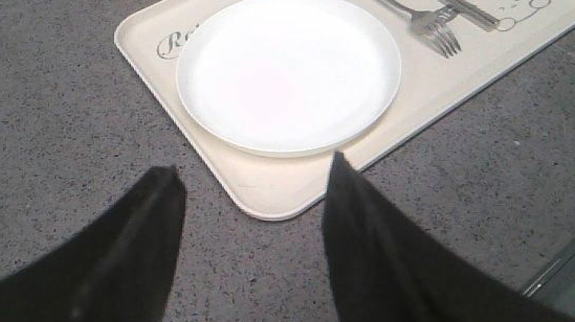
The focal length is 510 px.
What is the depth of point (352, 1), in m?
0.496
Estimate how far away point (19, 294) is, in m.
0.069
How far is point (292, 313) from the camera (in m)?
0.307
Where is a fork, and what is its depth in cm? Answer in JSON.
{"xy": [428, 25], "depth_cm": 46.1}
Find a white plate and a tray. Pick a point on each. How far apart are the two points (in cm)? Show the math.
White plate: at (287, 72), depth ≈ 43.3 cm
Tray: at (540, 1), depth ≈ 46.8 cm
Difference across the image ≈ 24.0 cm
Depth difference = 46.8 - 43.3 = 3.5 cm
Distance = √(difference across the image² + depth difference²) = √(24.0² + 3.5²) = 24.3 cm
